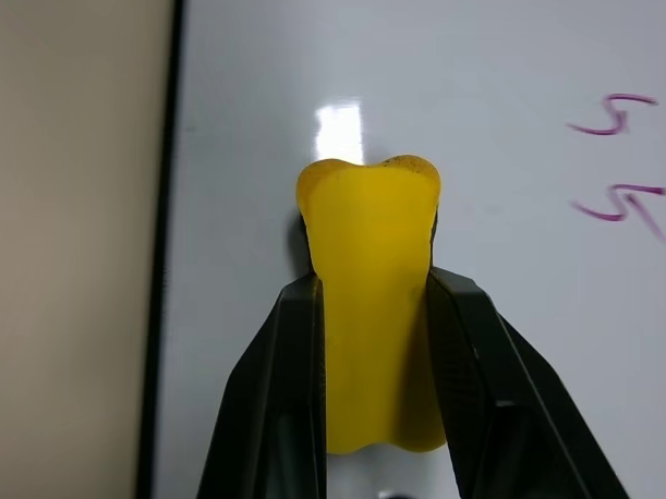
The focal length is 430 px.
How far into the scene is the spot at (258, 227), counting from the camera (cm)? Estimated at 11.8 cm.
What's the camera's distance to the spot at (304, 132) (cm)? Roughly 12.6 cm from the viewpoint.
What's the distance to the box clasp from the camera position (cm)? I can't see the box clasp here.
